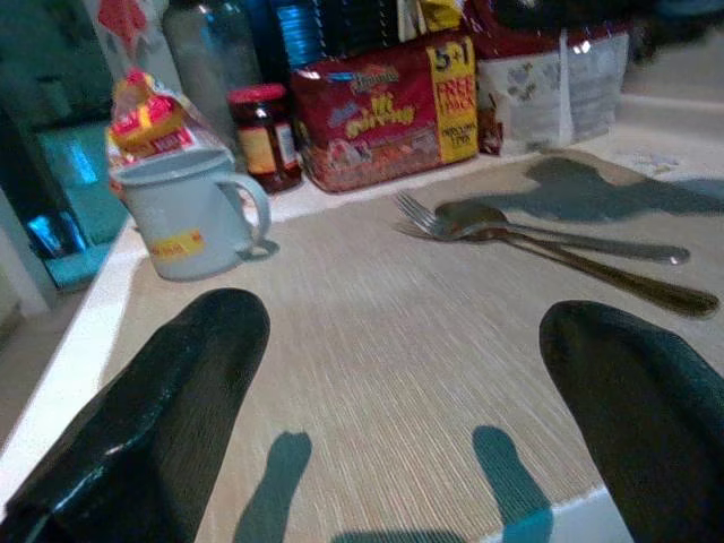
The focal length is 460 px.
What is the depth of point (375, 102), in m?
0.442
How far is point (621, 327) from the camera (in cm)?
8.0
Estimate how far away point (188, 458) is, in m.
0.068
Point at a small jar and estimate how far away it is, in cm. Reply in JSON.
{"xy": [257, 106], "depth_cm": 46.7}
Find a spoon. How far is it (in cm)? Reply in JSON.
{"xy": [468, 214], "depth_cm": 34.0}
